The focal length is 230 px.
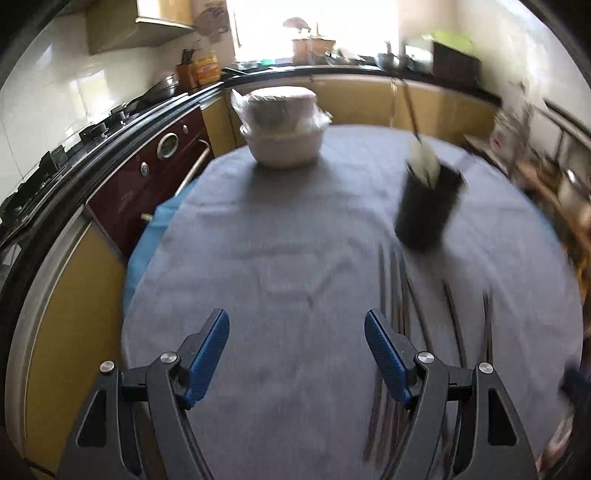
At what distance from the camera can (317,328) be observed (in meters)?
0.218

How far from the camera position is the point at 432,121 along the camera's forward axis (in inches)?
37.58

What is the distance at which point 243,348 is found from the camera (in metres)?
0.210

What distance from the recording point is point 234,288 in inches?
10.19

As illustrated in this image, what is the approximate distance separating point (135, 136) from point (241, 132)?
0.224 meters

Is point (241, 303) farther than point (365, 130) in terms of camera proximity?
No

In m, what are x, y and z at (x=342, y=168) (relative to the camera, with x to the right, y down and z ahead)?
(0.093, -0.168, 0.420)

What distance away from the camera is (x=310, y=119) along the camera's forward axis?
0.365m

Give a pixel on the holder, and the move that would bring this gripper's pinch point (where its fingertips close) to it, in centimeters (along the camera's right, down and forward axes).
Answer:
[429,201], offset (14.8, -9.3, 8.5)

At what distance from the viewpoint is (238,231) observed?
1.059 feet

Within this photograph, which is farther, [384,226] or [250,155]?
[250,155]

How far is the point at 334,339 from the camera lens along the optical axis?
0.208 metres

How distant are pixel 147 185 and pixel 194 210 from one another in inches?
5.59

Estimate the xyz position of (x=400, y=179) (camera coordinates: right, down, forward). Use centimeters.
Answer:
(20.0, -14.1, 38.2)

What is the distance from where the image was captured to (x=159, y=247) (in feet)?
1.032

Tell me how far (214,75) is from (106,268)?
149.2 cm

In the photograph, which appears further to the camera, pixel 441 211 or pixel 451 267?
pixel 451 267

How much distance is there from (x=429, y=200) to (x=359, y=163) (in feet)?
0.820

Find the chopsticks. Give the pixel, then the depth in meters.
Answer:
(399, 318), 0.213 meters
